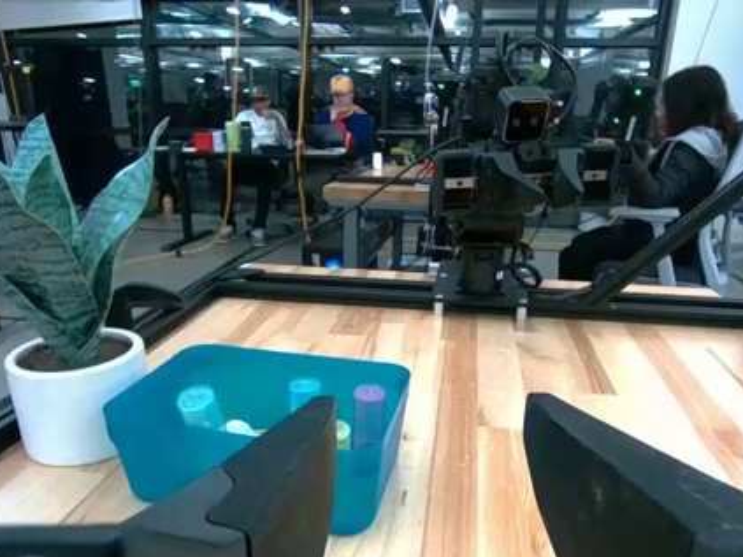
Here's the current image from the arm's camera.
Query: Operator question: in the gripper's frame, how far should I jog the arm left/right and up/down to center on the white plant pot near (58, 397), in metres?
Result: left 0.236 metres, then down 0.127 metres
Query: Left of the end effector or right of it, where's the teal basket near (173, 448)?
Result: left
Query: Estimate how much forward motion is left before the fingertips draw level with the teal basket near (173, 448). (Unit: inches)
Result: 8.2 inches
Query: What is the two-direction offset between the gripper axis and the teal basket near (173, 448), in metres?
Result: left 0.143 metres, then down 0.139 metres
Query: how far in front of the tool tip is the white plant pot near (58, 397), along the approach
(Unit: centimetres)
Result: 25.1 centimetres
